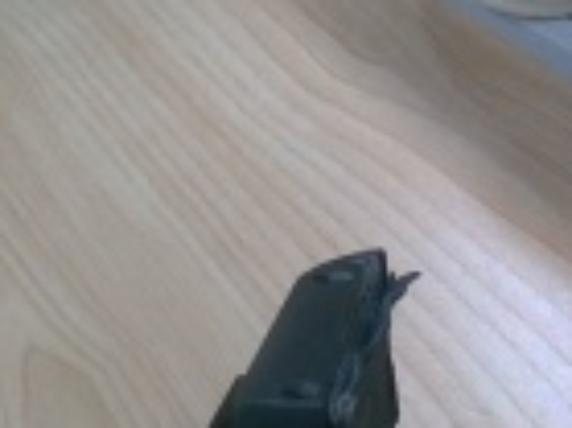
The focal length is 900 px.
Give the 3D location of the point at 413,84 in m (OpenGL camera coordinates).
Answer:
(0.039, 0.039, -0.269)

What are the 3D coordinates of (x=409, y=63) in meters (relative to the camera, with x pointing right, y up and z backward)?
(0.038, 0.046, -0.275)

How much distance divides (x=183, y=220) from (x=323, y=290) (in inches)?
7.03

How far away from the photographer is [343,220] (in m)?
0.248

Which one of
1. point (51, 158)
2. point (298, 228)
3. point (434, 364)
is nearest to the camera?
point (434, 364)

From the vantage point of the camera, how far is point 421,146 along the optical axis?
0.253 metres

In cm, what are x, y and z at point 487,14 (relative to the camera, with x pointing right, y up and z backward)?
(6.0, 5.9, -26.4)

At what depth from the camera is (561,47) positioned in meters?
0.241

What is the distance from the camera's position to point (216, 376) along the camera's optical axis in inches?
9.22

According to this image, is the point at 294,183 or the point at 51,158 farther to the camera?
the point at 51,158

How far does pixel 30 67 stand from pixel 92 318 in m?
0.120

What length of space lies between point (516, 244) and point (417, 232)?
0.091ft

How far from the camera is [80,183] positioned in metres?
0.299

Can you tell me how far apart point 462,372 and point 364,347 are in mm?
129

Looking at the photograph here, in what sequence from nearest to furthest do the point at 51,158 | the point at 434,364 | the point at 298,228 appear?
the point at 434,364 → the point at 298,228 → the point at 51,158

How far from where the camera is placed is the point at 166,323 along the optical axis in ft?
0.824

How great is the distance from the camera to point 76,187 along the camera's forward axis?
0.976 feet

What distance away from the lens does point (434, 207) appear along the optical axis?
0.239 meters

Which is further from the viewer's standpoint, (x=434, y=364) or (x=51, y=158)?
(x=51, y=158)

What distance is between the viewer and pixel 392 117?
264mm

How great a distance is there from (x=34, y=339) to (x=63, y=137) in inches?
3.00

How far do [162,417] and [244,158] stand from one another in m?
0.083
